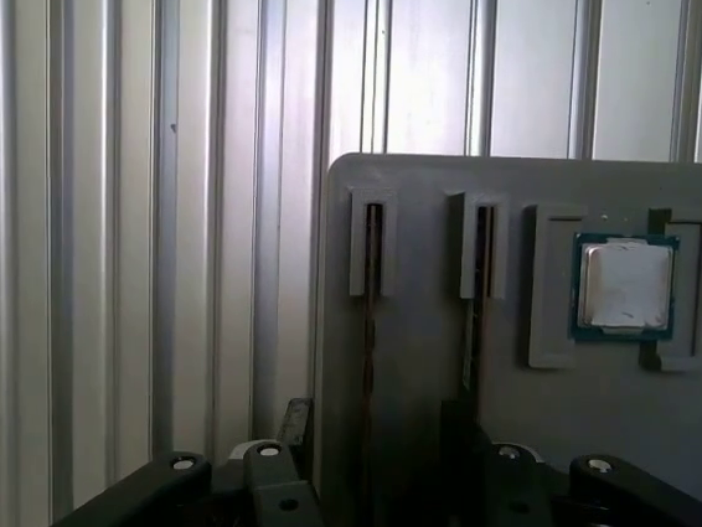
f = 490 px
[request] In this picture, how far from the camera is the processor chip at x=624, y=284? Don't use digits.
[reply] seven inches
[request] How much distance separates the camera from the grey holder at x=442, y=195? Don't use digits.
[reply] seven inches
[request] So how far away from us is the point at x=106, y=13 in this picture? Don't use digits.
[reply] seven inches
